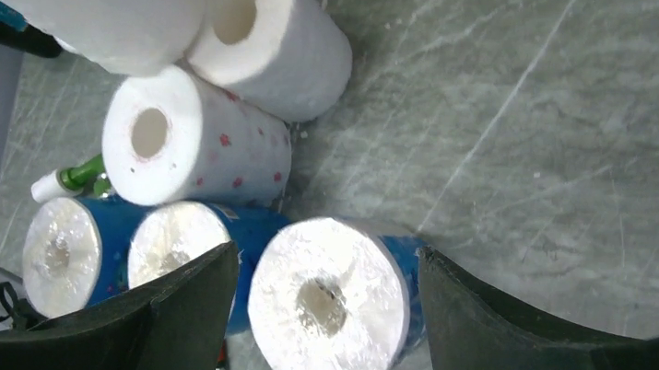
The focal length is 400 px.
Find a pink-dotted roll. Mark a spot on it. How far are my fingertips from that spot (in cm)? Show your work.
Where the fingertips would meet: at (325, 251), depth: about 14.9 cm
Pink-dotted roll: at (194, 145), depth: about 28.0 cm
Ahead = object depth - fingertip depth = 28.0 - 14.9 = 13.1 cm
Right of the fingertips: about -9.7 cm
Down from the fingertips: about -5.8 cm
Total distance = sqrt(ahead^2 + right^2 + down^2) = sqrt(13.1^2 + (-9.7)^2 + (-5.8)^2) = 17.3 cm
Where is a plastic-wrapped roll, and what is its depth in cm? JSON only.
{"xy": [335, 299], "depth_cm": 24.0}
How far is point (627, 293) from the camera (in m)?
0.263
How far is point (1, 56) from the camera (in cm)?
61.2
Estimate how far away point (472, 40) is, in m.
0.319
